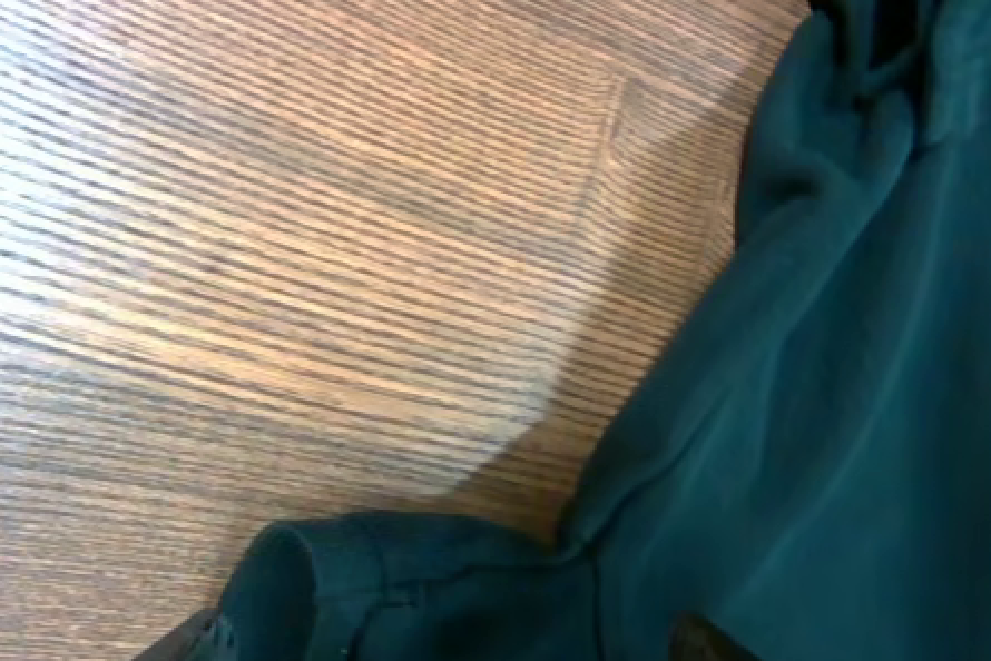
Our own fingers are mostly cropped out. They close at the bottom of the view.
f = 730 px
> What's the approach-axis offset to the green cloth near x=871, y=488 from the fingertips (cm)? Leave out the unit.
10.3
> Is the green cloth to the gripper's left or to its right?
right
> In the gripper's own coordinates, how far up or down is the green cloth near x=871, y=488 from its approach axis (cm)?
down 4.5
